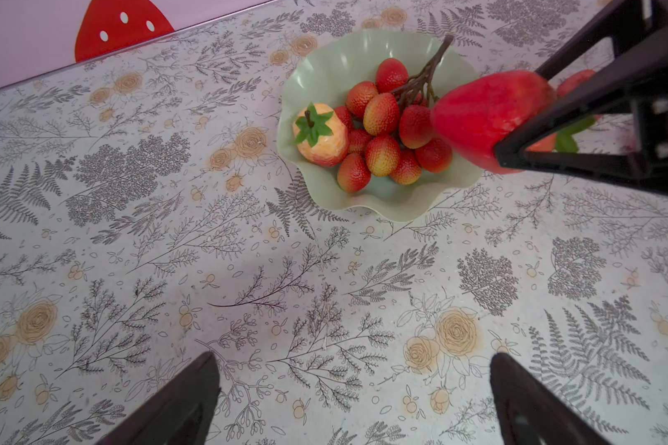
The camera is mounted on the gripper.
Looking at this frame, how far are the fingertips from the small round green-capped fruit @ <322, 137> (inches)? 8.0 in
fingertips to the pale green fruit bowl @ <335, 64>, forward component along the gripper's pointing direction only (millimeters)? 308 mm
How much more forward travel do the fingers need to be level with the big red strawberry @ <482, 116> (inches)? 3.8 in
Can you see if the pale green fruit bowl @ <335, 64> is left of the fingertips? yes
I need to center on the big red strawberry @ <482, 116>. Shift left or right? right
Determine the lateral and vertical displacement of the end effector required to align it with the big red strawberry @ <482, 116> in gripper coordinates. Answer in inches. 2.8 in right; 2.4 in up
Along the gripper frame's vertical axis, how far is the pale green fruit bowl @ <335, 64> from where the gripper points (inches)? 3.2 in up
